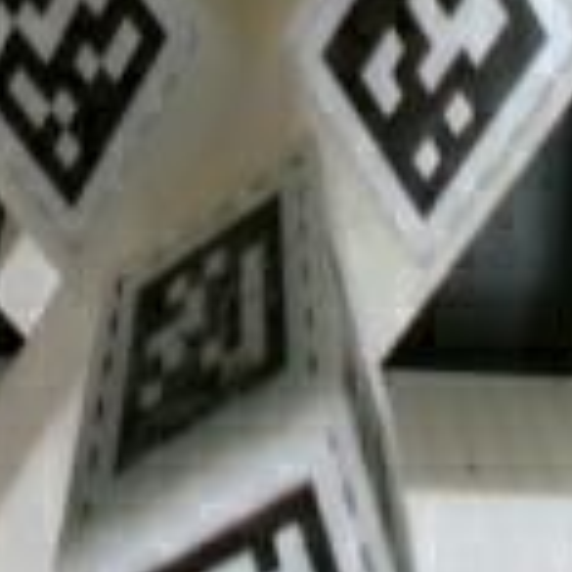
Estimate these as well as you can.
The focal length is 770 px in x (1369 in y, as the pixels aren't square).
Q1. Range to the leg block at (232, 452)? Tell me briefly.
A1. About 8.0 cm from the camera.

Q2. Estimate, in the real 3D scene, the distance from the leg block at (232, 452) to pixel (330, 31). Answer in a sentence.
A2. The distance is about 3.8 cm.

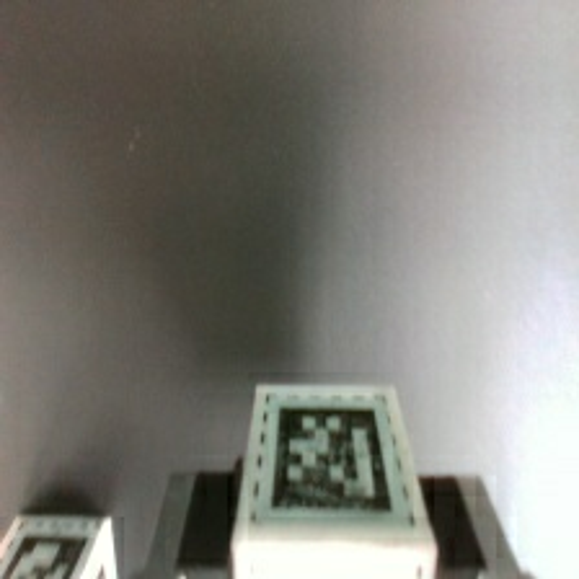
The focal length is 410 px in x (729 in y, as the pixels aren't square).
Q3. Range to pixel (339, 241)? Tell me briefly.
A3. About 10.8 cm from the camera.

Q4. Estimate, in the real 3D scene, the distance from pixel (65, 32) to pixel (195, 264). Answer in a sentence.
A4. The distance is about 4.5 cm.

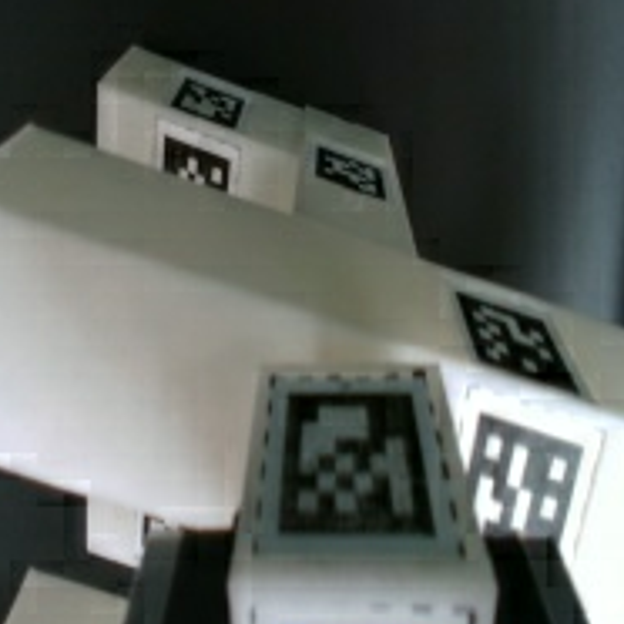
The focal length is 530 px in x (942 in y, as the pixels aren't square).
Q5. Range to pixel (588, 145)? Tell me briefly.
A5. About 18.5 cm from the camera.

Q6. Estimate, in the real 3D scene, the distance from pixel (447, 172) to pixel (518, 374). Answer in a sentence.
A6. The distance is about 9.5 cm.

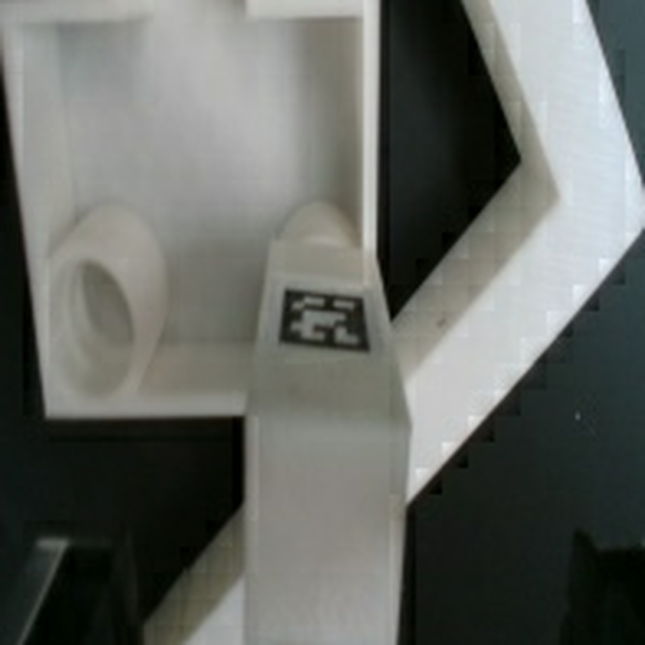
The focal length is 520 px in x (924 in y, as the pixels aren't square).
Q7. Range to the round socket at (99, 306)? Tell me briefly.
A7. About 17.5 cm from the camera.

Q8. Estimate, in the real 3D scene, the distance from pixel (168, 211) to the round socket at (99, 306). Answer in a sentence.
A8. The distance is about 3.0 cm.

